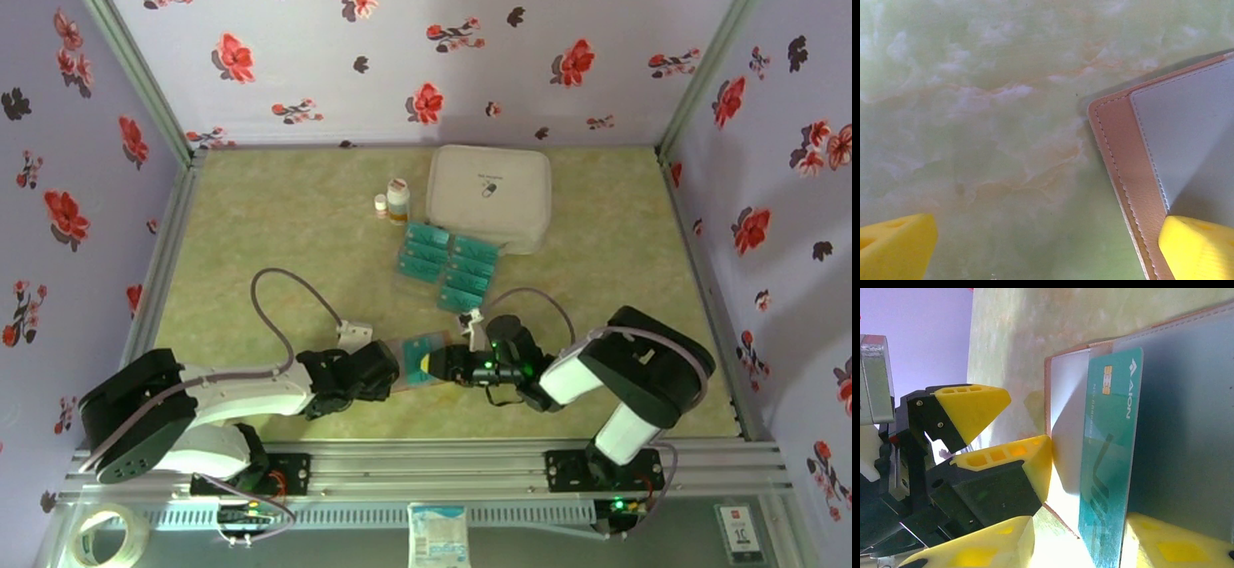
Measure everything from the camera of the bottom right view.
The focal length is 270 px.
Determine how far the end effector tips are from the credit card at [1108, 463]. A rough figure will do.
Roughly 1 inch.
